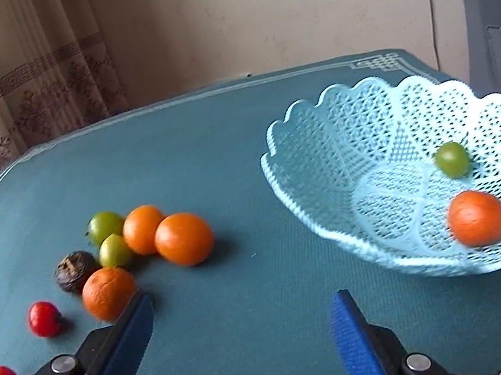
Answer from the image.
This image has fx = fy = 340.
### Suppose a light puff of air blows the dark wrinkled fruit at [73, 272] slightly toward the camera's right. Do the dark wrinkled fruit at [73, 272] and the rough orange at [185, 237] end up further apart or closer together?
Closer together

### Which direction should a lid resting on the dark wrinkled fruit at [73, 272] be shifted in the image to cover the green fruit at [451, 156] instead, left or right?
Right

